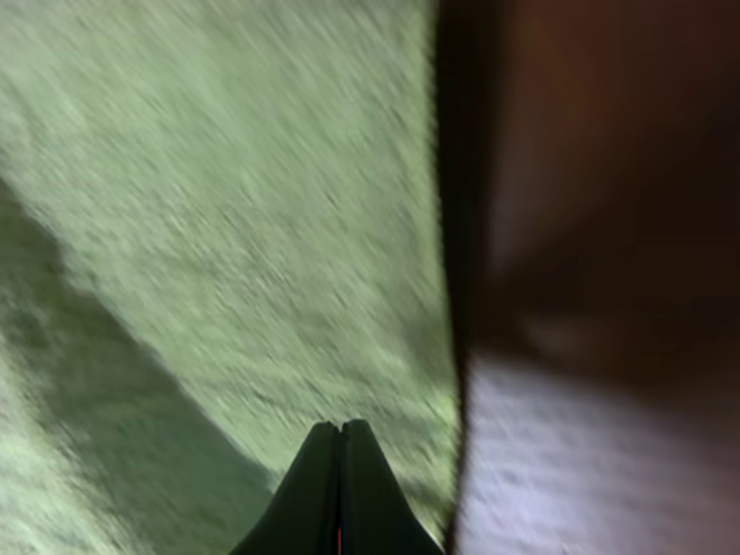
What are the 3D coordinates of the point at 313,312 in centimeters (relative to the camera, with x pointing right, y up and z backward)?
(-1.4, -0.9, -12.5)

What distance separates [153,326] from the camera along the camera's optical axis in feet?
0.51

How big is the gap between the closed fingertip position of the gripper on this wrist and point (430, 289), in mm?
41

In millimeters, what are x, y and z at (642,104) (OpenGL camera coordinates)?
(45, 29, -86)

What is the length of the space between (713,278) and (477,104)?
51mm

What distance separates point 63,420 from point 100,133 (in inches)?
4.06

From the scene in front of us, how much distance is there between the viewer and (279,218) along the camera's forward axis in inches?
4.95

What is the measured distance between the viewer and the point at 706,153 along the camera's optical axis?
3.29 inches

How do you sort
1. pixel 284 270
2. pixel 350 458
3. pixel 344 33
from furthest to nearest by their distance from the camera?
1. pixel 284 270
2. pixel 344 33
3. pixel 350 458

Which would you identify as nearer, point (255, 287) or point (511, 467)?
point (511, 467)

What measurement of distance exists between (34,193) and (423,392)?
0.15 metres

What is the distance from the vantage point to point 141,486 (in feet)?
0.55

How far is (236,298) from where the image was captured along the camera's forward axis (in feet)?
0.44

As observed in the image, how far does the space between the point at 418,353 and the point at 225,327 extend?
57 mm

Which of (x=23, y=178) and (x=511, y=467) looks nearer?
(x=511, y=467)

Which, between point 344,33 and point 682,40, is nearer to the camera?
point 682,40

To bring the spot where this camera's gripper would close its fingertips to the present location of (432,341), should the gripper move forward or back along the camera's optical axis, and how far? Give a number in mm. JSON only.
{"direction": "forward", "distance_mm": 18}

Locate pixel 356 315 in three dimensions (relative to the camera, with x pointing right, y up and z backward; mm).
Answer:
(-3, -9, -120)

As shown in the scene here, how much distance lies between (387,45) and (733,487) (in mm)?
105

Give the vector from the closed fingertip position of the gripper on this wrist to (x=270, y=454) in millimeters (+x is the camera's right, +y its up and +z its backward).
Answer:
(-22, -17, -48)

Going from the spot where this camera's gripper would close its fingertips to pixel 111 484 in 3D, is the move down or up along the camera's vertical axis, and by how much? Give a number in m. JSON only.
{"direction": "down", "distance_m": 0.039}

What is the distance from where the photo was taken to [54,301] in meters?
0.17

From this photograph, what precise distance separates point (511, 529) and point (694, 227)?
0.242 ft

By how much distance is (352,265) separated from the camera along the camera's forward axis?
0.12m

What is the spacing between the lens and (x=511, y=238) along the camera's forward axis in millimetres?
101

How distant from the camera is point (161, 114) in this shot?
0.449 ft

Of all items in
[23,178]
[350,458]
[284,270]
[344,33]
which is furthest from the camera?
[23,178]
